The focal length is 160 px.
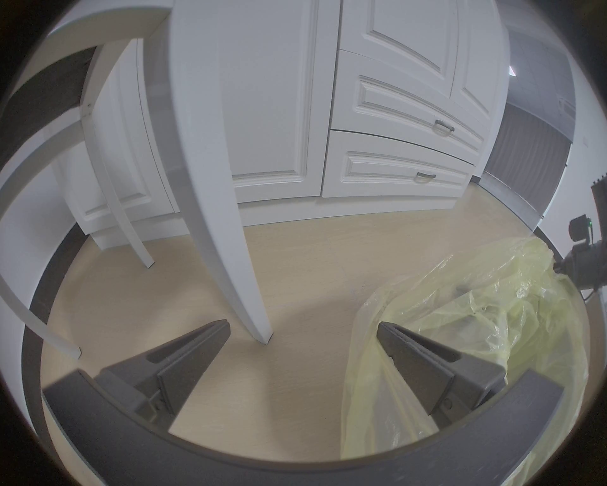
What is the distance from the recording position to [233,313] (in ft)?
0.937

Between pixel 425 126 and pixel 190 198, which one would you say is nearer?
pixel 190 198

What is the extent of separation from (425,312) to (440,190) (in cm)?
56.4

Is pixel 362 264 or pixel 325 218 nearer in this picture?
pixel 362 264

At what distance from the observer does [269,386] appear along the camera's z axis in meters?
0.199

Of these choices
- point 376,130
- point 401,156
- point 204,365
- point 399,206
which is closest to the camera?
point 204,365

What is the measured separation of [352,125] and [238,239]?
1.285 ft

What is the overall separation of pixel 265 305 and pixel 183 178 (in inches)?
11.31

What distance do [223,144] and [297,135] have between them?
321 mm

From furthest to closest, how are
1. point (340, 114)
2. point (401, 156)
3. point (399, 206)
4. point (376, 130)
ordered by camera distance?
point (399, 206) > point (401, 156) > point (376, 130) > point (340, 114)

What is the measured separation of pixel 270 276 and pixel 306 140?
317mm

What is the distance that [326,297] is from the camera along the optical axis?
12.80 inches

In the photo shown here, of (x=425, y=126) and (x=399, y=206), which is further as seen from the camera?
(x=399, y=206)

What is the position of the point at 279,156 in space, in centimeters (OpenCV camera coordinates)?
(-5.5, -19.9, 34.7)

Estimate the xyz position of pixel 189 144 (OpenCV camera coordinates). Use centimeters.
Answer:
(-4.7, -4.0, 5.2)

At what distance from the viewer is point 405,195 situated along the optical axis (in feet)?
1.749

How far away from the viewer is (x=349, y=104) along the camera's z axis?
29.2 centimetres

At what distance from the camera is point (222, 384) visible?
0.190 metres

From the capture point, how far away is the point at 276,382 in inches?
8.04

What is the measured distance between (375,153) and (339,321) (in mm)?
427

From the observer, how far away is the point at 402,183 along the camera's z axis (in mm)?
485

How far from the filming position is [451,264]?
40.4 centimetres

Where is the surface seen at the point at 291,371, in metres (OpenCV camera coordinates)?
(-0.018, 0.204, 0.219)
